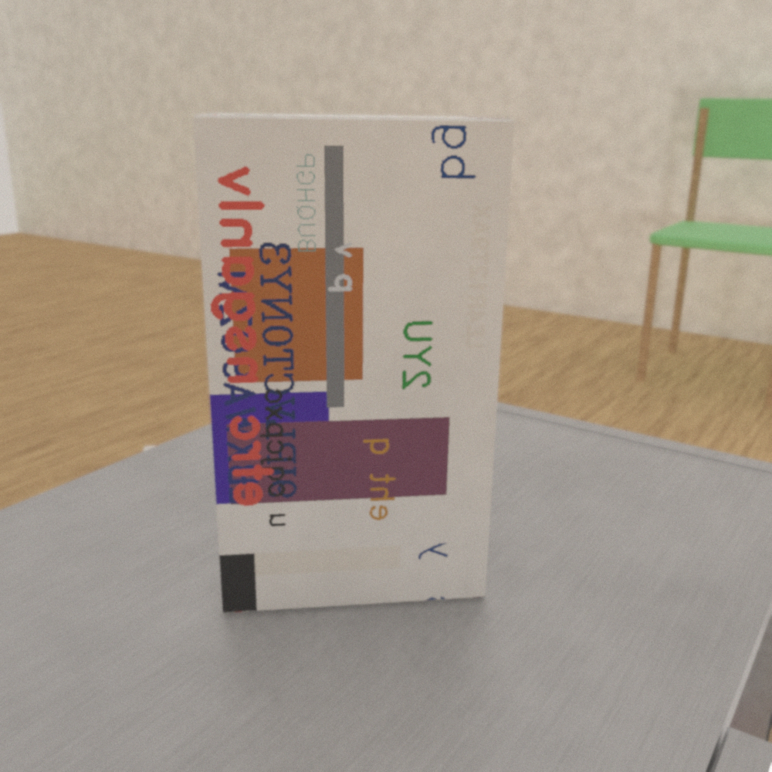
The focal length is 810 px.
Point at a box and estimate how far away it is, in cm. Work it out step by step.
Pixel: (352, 351)
Endpoints: (353, 115), (382, 603)
Apparent size = √((382 − 353)² + (603 − 115)²) = 489 px
True size ≈ 16.3 cm
Distance = focal length × true size ÷ apparent size = 810 × 16.3 ÷ 489 = 27.0 cm
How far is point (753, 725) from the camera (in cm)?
43.4
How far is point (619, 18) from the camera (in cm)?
298.0
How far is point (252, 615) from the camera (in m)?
0.28
